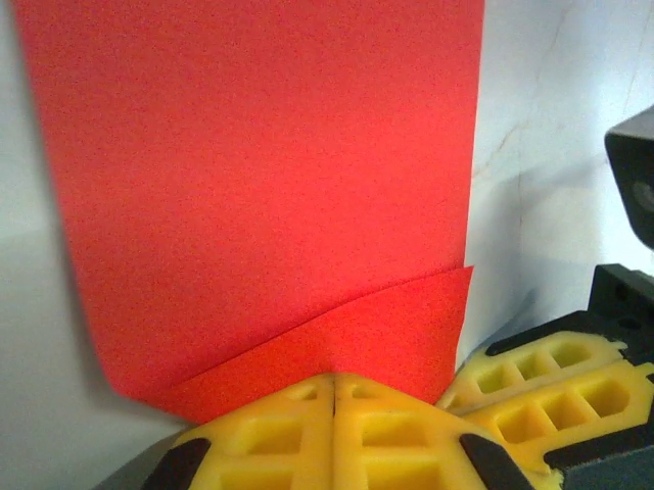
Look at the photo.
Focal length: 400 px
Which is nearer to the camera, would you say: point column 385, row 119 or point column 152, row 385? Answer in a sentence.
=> Looking at point column 385, row 119 and point column 152, row 385, the camera sits closer to point column 152, row 385.
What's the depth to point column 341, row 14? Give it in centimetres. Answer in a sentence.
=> Relative to the camera, point column 341, row 14 sits at a depth of 8 cm.
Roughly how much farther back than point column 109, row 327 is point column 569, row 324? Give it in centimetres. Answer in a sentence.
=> How much farther point column 569, row 324 is than point column 109, row 327 from the camera: 7 cm.
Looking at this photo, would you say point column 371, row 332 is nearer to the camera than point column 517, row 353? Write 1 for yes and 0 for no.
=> 1
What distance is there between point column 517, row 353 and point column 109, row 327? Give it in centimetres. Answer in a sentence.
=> Point column 517, row 353 and point column 109, row 327 sit about 12 cm from each other.
